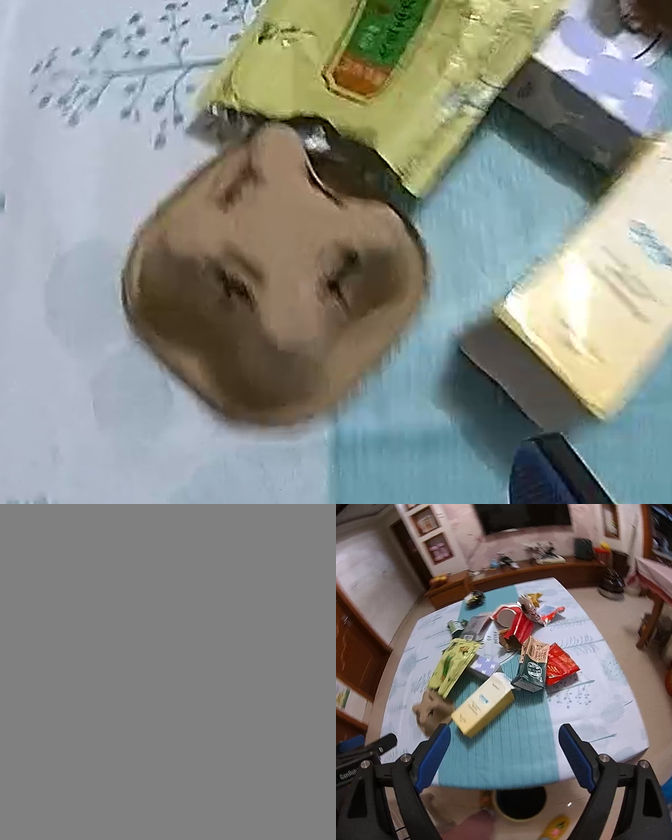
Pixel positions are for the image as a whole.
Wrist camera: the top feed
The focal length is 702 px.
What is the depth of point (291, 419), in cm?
24.6
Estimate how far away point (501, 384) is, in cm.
24.2
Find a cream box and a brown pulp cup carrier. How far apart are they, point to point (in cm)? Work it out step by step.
Cream box: at (616, 301), depth: about 21.6 cm
Brown pulp cup carrier: at (274, 283), depth: about 22.1 cm
Offset in the image plane: about 11.9 cm
Depth offset = 22.1 - 21.6 = 0.5 cm
Distance = sqrt(offset in the image plane^2 + depth offset^2) = sqrt(11.9^2 + 0.5^2) = 11.9 cm
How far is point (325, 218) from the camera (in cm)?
22.9
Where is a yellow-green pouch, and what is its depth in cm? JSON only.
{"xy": [403, 28], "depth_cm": 25.7}
